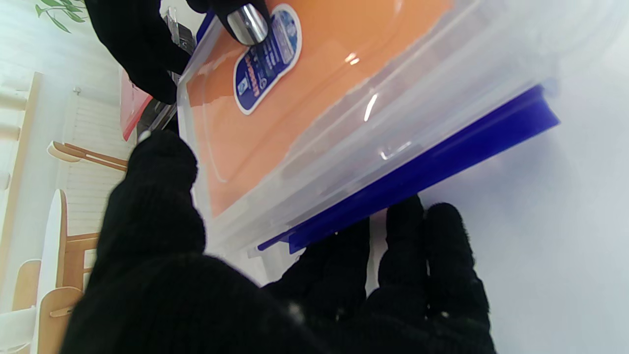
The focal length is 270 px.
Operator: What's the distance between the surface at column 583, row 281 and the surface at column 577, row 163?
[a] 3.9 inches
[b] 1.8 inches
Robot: [b] 1.8 inches
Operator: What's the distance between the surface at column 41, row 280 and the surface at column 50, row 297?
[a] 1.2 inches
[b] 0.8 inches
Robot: [a] 1.2 inches
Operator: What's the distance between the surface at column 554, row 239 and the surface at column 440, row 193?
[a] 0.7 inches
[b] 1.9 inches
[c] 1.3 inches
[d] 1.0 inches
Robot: [b] 1.9 inches
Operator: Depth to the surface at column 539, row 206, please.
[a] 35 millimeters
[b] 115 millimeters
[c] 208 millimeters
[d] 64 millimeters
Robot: [b] 115 millimeters
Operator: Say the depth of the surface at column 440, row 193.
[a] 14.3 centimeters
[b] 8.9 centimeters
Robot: [a] 14.3 centimeters
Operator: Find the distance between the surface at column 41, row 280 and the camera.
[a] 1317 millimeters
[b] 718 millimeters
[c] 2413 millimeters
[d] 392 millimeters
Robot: [d] 392 millimeters
